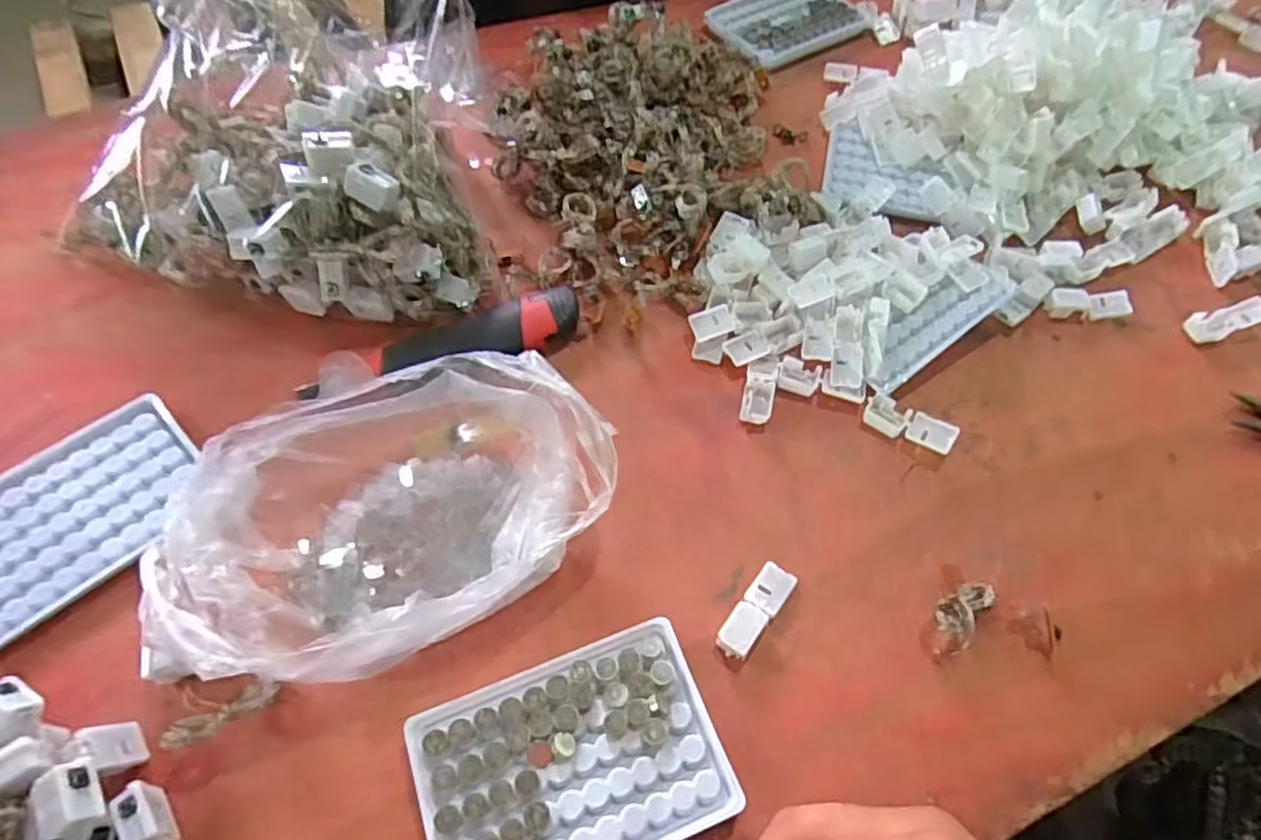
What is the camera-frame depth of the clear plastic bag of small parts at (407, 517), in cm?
35.1
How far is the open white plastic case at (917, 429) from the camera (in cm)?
42.3
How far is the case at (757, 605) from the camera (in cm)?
36.0
